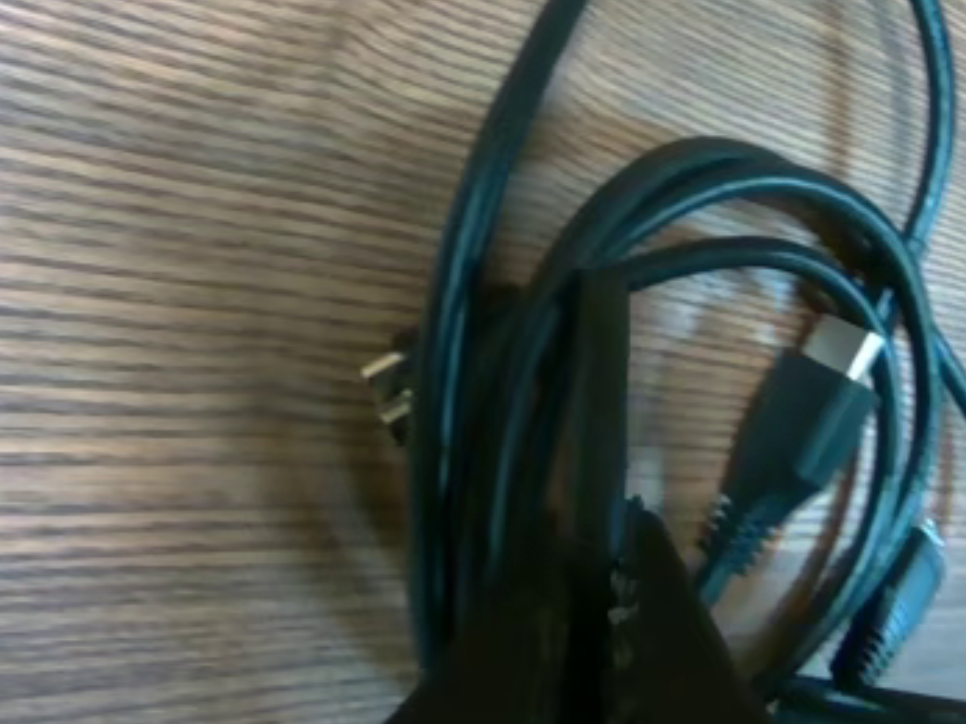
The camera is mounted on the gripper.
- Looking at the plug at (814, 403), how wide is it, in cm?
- 2.1 centimeters
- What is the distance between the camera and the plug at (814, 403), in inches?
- 7.0 inches
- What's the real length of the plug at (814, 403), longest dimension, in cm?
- 5.5 centimeters
